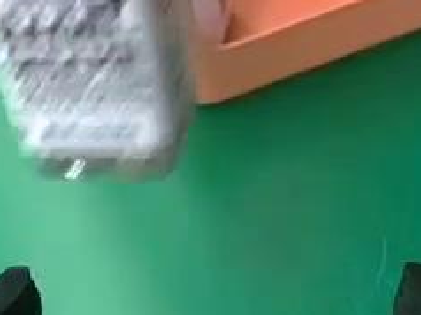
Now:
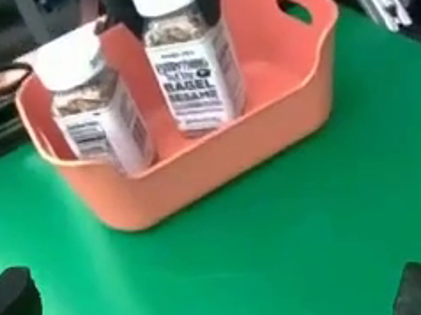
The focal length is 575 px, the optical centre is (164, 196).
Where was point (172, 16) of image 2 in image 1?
out of view
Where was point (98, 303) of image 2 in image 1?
[148, 178]
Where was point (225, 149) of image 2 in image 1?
[325, 31]
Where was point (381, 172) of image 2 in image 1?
out of view
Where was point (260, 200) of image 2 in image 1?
[348, 97]
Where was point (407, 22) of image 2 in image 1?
out of view
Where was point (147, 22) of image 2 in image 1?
out of view
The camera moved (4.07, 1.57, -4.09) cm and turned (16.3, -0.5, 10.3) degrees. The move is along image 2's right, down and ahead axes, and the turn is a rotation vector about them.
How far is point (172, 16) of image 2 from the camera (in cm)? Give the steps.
Match in image 1: out of view, so can't triangulate
Depth by eye: about 33.9 cm
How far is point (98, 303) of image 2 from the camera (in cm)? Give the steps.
Match in image 1: (148, 178)
Lens distortion: small
Corrected for the turn = (148, 178) rotated by (-16.3, 0.5, -10.3) degrees = (165, 347)
Disparity in x = 165 - 98 = 67 px
Pixels from centre = 165 - 164 = 1 px
Depth = (focal length * move right - pixels from centre * move ahead) / disparity = (575 * 4.07 - 1 * (-4.09)) / 67 = (2340.25 - (-4.09)) / 67 = 2344.34 / 67 = 35.0 cm
